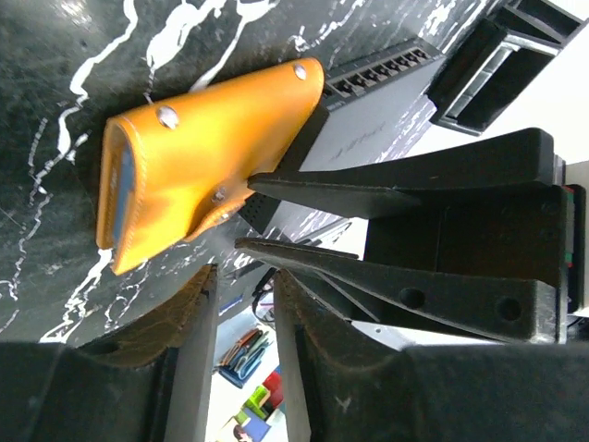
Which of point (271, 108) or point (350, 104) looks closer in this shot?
point (271, 108)

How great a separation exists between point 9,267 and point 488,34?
47.5cm

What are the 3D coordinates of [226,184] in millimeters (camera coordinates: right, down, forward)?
(-30, -16, 175)

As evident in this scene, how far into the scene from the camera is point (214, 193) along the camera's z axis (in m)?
0.172

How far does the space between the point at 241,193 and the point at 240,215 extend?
2.36 inches

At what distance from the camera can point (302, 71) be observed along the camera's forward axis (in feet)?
0.560

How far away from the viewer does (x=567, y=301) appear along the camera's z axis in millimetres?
153

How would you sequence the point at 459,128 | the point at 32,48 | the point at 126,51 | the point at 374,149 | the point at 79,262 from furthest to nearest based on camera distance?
the point at 459,128
the point at 374,149
the point at 79,262
the point at 126,51
the point at 32,48

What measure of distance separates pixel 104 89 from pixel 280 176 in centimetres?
9.3

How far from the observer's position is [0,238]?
0.371 feet

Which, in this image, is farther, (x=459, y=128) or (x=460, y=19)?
(x=459, y=128)

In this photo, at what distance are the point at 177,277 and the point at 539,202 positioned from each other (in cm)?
21.1

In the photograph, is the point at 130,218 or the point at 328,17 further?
the point at 328,17

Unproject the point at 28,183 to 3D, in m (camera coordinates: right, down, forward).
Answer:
(-0.077, -0.011, 0.107)

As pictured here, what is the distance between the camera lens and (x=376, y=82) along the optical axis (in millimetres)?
232

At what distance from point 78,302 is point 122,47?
0.434 ft

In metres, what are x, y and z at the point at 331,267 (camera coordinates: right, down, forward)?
(0.015, 0.020, 0.173)

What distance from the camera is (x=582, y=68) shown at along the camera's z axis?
0.707 meters

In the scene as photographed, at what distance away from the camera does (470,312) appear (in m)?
0.151

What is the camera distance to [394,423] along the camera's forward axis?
0.037 meters

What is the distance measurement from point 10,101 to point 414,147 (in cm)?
74.8

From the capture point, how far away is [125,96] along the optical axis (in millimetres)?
114

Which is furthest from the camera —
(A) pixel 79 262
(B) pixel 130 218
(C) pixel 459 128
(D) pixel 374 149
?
(C) pixel 459 128
